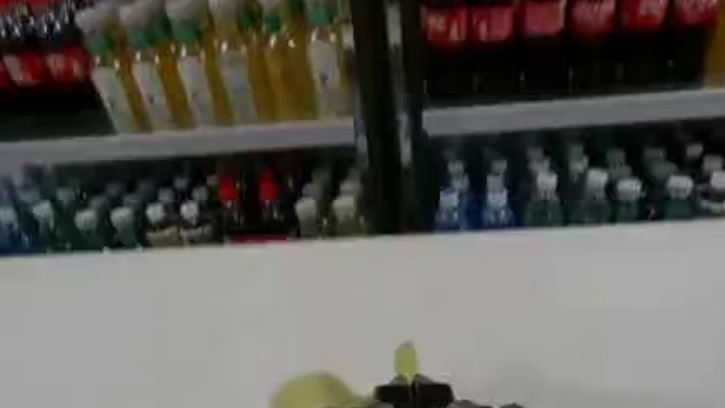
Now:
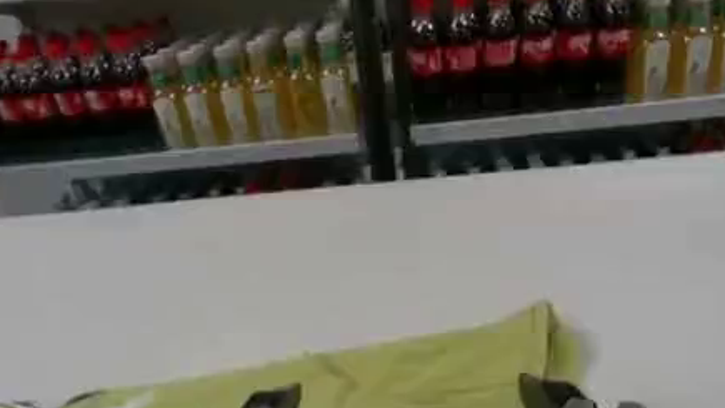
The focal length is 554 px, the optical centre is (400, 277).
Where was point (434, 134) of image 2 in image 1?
[452, 122]
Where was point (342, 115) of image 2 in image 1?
[334, 95]
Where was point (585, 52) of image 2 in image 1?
[659, 19]
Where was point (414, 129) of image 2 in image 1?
[427, 115]
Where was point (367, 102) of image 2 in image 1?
[367, 80]
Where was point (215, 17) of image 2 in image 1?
out of view
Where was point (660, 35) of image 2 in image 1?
out of view
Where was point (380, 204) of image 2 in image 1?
[380, 286]
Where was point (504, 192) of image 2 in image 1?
[586, 275]
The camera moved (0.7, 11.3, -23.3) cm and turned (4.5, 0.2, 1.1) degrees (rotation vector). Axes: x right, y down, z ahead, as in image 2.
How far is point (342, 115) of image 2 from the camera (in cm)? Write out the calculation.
In image 1: (334, 95)
Lens distortion: small
Without the rotation = (334, 95) rotated by (-4.5, -0.2, -1.1) degrees = (331, 143)
Shift in y = 143 − 115 = 28 px
Pixels from centre = 143 − 277 = -134 px
Depth = (focal length × move down − pixels from centre × move ahead) / shift = (554 × 11.3 − (-134) × (-23.3)) / 28 = (6260.2 − 3122.2) / 28 = 3138 / 28 = 112.1 cm
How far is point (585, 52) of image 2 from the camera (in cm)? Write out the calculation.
In image 1: (659, 19)
Lens distortion: small
Without the rotation = (659, 19) rotated by (-4.5, -0.2, -1.1) degrees = (644, 66)
Shift in x = 644 − 585 = 59 px
Pixels from centre = 644 − 400 = 244 px
Depth = (focal length × move right − pixels from centre × move ahead) / shift = (554 × 0.7 − 244 × (-23.3)) / 59 = (387.8 − (-5685.2)) / 59 = 6073 / 59 = 102.9 cm
